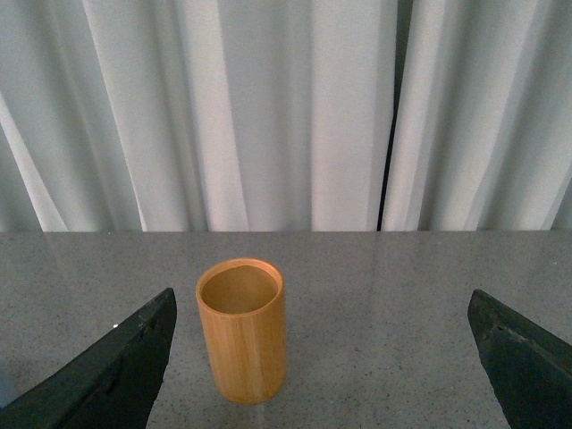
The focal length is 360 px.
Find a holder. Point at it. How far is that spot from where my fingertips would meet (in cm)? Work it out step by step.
Where the fingertips would meet: at (314, 299), depth: about 10.0 cm
Holder: at (242, 330), depth: about 30.4 cm
Ahead = object depth - fingertip depth = 30.4 - 10.0 = 20.4 cm
Right of the fingertips: about -4.5 cm
Down from the fingertips: about 7.2 cm
Straight-line distance = sqrt(ahead^2 + right^2 + down^2) = sqrt(20.4^2 + (-4.5)^2 + 7.2^2) = 22.1 cm
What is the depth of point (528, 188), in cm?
62.7
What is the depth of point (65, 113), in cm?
57.4
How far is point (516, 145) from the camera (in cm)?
61.1
